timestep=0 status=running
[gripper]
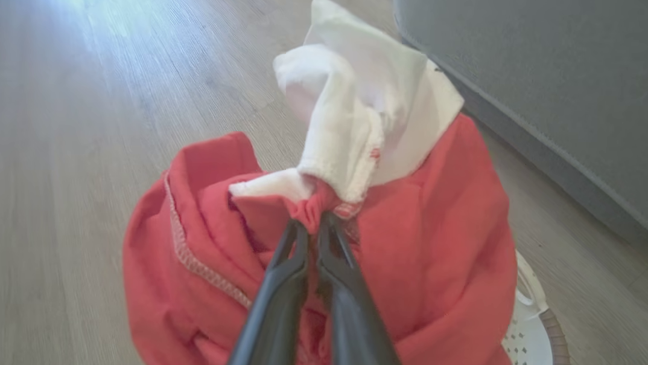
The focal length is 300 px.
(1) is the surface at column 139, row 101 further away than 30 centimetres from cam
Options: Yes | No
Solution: Yes
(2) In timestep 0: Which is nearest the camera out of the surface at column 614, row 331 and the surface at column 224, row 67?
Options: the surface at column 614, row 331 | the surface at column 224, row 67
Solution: the surface at column 614, row 331
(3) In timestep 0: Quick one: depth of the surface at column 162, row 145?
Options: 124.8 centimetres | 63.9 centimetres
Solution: 63.9 centimetres
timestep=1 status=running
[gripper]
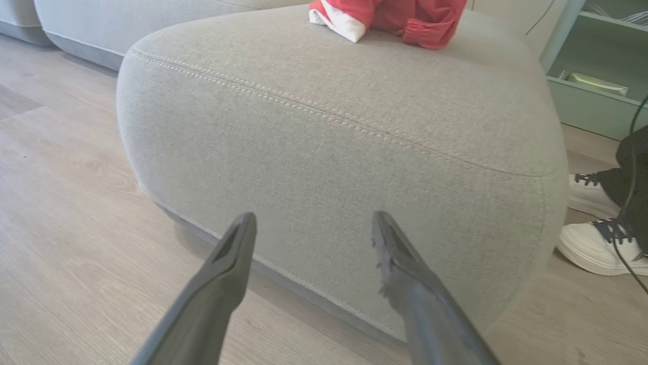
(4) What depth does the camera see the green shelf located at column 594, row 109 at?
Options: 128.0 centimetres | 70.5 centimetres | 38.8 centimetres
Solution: 128.0 centimetres
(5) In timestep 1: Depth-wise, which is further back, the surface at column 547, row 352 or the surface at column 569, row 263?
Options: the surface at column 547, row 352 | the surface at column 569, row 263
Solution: the surface at column 569, row 263
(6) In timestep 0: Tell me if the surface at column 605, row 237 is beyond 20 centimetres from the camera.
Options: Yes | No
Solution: Yes
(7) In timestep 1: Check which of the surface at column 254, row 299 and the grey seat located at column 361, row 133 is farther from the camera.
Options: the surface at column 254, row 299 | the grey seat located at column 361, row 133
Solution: the surface at column 254, row 299
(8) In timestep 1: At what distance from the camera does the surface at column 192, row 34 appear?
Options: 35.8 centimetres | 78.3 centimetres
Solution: 35.8 centimetres
